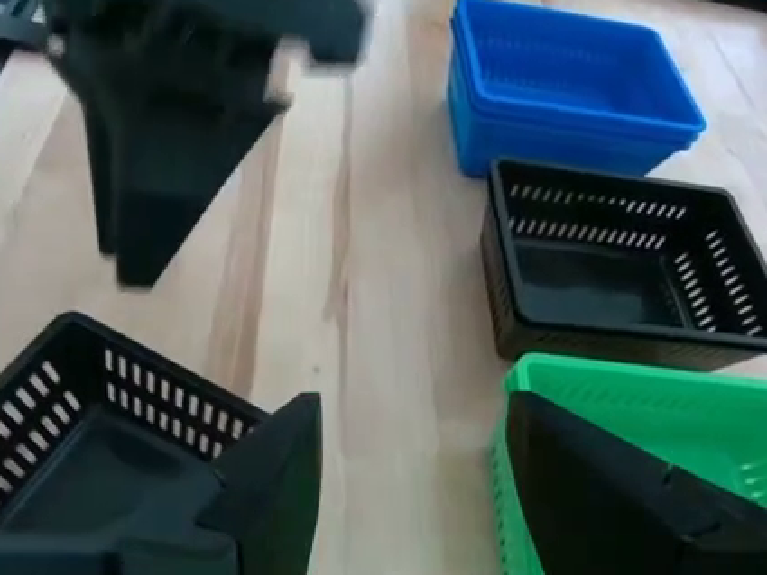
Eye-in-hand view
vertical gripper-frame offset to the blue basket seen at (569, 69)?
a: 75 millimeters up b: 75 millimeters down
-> a
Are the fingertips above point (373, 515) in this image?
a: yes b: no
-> a
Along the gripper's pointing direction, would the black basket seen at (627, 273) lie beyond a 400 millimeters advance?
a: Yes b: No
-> b
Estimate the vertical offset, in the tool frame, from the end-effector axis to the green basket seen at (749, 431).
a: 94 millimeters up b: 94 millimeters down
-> b
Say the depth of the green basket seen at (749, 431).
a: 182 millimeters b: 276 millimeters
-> b
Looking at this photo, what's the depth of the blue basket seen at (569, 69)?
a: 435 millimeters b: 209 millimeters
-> a
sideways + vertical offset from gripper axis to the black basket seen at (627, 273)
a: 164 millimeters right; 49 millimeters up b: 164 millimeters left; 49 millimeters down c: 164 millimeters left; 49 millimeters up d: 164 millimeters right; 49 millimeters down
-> d
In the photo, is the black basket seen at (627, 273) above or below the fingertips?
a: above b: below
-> a
